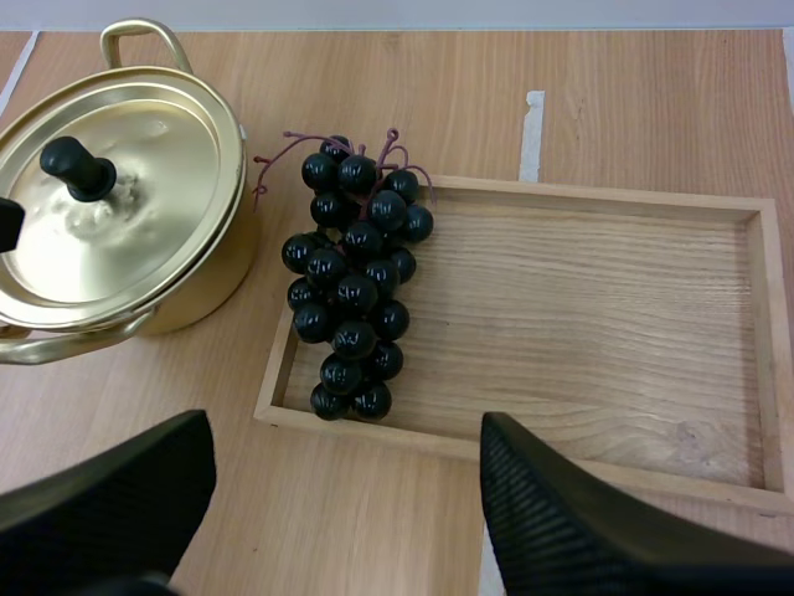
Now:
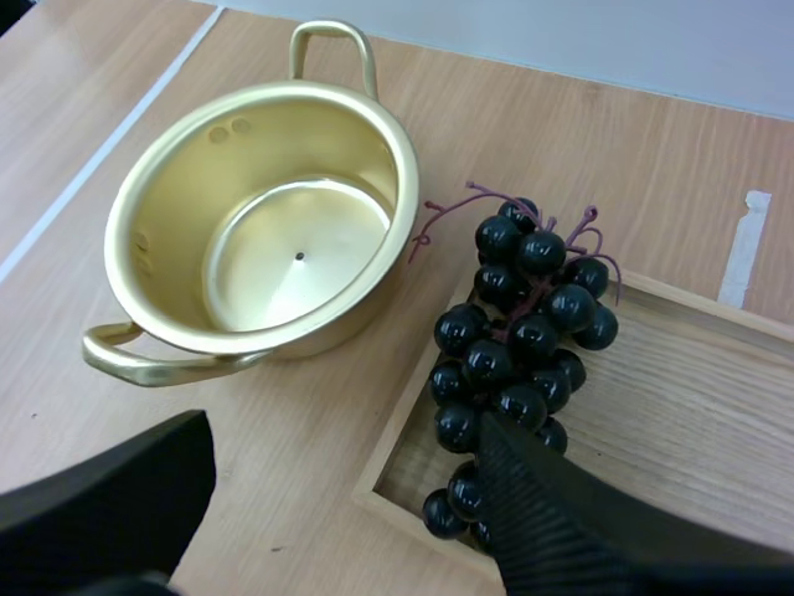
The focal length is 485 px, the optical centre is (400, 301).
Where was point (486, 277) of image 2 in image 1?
[319, 206]
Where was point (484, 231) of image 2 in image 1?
[307, 168]
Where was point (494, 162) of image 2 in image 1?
[322, 117]
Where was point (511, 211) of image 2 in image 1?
[328, 148]
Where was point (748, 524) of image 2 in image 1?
[564, 340]
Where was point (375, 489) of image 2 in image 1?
[273, 404]
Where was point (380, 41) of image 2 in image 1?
[200, 35]
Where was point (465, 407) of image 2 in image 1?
[316, 305]
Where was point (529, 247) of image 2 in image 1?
[343, 171]
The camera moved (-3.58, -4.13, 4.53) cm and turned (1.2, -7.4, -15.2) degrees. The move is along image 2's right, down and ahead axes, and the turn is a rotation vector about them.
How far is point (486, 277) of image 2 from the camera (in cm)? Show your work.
In image 1: (319, 206)
Lens distortion: small
With the camera's turn undone = (319, 206) rotated by (-1.2, 7.4, 15.2) degrees = (408, 208)
Parallax in x = 408 - 486 = -78 px
Pixels from centre = 408 - 400 = 8 px
Depth = (focal length × move right - pixels from centre × move ahead) / parallax = (485 × (-3.58) - 8 × 4.53) / (-78) = (-1736.3 - 36.24) / (-78) = -1772.54 / (-78) = 22.7 cm
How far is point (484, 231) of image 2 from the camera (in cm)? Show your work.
In image 1: (307, 168)
Lens distortion: small
With the camera's turn undone = (307, 168) rotated by (-1.2, 7.4, 15.2) degrees = (406, 169)
Parallax in x = 406 - 484 = -78 px
Pixels from centre = 406 - 400 = 6 px
Depth = (focal length × move right - pixels from centre × move ahead) / parallax = (485 × (-3.58) - 6 × 4.53) / (-78) = (-1736.3 - 27.18) / (-78) = -1763.48 / (-78) = 22.6 cm
